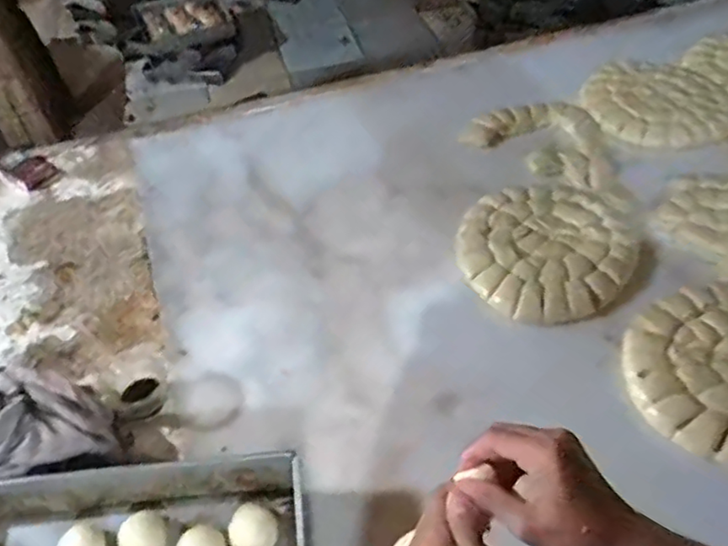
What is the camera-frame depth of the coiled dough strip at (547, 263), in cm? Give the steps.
Opposite edges: (454, 247), (640, 247)
True size parallel to the image plane ≈ 26.9 cm
Size in pixels = 640 - 454 = 186 px
Focal length ≈ 610 px
Distance = focal length * true size / size in pixels = 610 * 26.9 / 186 = 88.2 cm
